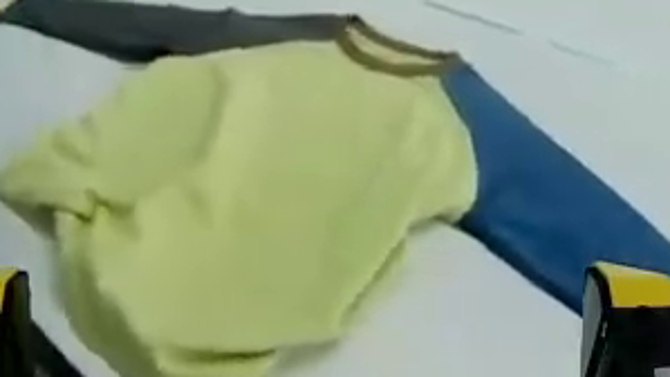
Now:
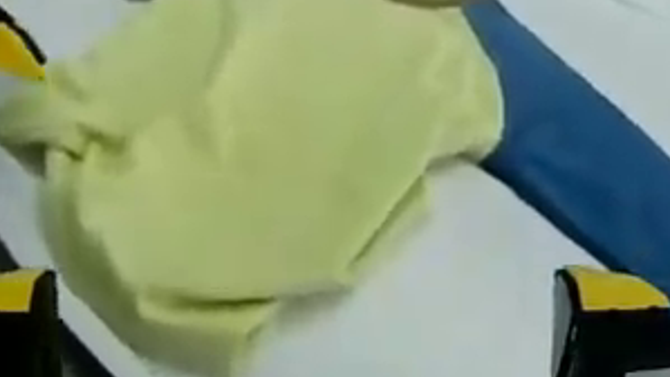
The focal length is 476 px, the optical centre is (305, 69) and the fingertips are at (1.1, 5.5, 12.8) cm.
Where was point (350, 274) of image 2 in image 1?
[342, 328]
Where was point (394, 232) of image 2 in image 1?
[379, 289]
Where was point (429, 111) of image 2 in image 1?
[408, 176]
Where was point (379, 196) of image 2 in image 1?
[366, 256]
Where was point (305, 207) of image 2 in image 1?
[299, 268]
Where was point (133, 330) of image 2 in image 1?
out of view
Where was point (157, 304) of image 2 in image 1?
[174, 358]
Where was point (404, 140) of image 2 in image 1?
[386, 204]
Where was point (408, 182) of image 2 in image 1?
[392, 244]
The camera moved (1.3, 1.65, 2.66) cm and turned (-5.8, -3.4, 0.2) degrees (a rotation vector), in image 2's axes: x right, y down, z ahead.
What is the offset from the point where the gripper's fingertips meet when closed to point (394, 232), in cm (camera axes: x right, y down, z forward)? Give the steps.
Same point in image 1: (379, 289)
Lens distortion: too large to triangulate
Estimated depth ≈ 24.4 cm
Right of the camera ≈ 4.8 cm
Down from the camera ≈ 8.8 cm
Offset = (right, down, depth) - fingertips = (4.8, 8.8, 24.4) - (1.1, 5.5, 12.8) = (3.7, 3.3, 11.6) cm
Would the fingertips close on that exact spot? no
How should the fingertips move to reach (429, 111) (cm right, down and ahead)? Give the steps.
Same point in image 1: (408, 176)
Lens distortion: too large to triangulate
Estimated depth ≈ 30.6 cm
Right of the camera = (x - centre x) × depth / focal length = (429 - 305) × 30.6 / 476 = 8.0 cm
Down from the camera = (y - centre y) × depth / focal length = (111 - 69) × 30.6 / 476 = 2.7 cm
Offset = (right, down, depth) - fingertips = (8.0, 2.7, 30.6) - (1.1, 5.5, 12.8) = (6.9, -2.8, 17.8) cm
Would the fingertips close on that exact spot? no
